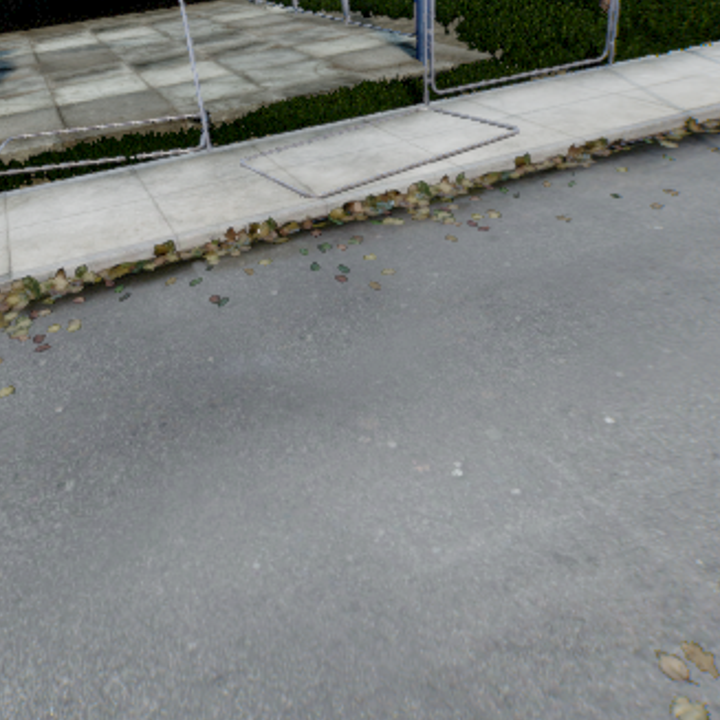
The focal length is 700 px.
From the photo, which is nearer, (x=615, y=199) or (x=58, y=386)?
(x=58, y=386)

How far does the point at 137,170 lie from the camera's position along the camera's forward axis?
9.65 meters

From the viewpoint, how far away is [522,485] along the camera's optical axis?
483cm

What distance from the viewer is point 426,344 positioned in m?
6.14

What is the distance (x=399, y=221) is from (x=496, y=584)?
4903 mm

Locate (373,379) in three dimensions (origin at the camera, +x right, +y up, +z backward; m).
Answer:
(0.07, -0.12, -5.76)

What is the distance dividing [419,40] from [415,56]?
0.65 m

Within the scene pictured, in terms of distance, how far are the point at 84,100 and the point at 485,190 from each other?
30.5 ft

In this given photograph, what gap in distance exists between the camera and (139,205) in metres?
8.52

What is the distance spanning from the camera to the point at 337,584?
4.22 metres

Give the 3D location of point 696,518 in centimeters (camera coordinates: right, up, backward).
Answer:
(191, -87, -460)

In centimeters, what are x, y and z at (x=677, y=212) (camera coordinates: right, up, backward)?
(338, 167, -806)

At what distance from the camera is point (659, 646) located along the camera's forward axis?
3953 mm

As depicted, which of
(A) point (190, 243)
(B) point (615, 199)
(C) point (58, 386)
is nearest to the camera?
(C) point (58, 386)

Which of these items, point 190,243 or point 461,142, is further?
point 461,142

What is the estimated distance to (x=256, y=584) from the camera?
422 cm

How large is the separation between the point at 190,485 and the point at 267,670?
143 cm

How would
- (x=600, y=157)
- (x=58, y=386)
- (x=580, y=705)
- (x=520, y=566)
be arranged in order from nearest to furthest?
(x=580, y=705), (x=520, y=566), (x=58, y=386), (x=600, y=157)

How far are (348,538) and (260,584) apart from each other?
602mm

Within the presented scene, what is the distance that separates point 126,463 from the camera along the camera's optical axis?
16.5 ft

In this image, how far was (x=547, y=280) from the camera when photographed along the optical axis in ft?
22.8

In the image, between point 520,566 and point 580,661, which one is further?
point 520,566

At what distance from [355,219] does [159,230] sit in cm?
233
